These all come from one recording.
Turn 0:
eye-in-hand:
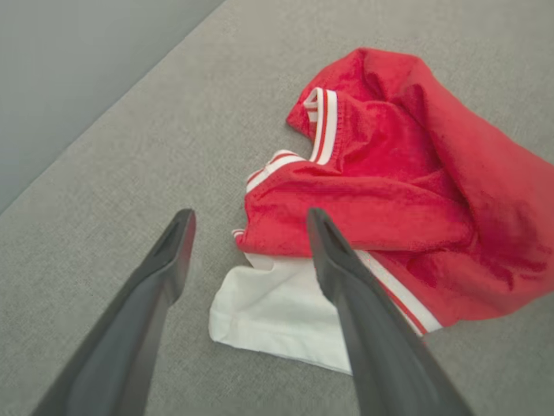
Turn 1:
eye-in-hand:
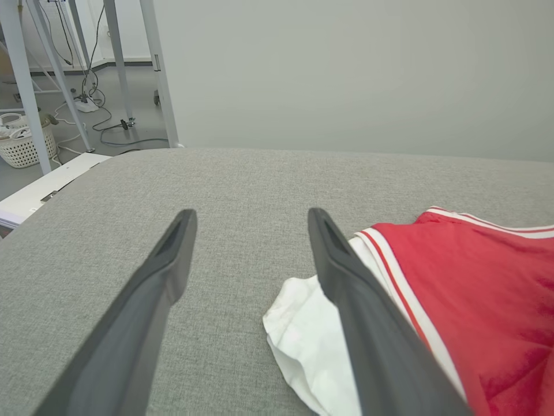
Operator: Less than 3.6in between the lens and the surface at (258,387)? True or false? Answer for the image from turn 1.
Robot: False
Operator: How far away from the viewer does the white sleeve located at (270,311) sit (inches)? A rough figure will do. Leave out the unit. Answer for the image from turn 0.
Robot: 8
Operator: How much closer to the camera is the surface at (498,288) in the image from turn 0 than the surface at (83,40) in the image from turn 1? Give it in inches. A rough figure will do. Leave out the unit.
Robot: 67
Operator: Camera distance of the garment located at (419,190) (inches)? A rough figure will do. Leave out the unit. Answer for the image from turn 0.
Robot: 8
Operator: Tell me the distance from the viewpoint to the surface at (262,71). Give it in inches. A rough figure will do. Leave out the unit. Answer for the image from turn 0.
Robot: 11
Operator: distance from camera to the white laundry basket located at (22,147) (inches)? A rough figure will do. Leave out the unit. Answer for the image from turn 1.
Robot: 39
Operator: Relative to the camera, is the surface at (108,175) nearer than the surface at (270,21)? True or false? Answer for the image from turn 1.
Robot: True
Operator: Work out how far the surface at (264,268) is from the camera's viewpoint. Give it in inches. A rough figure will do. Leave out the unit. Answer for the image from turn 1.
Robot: 9
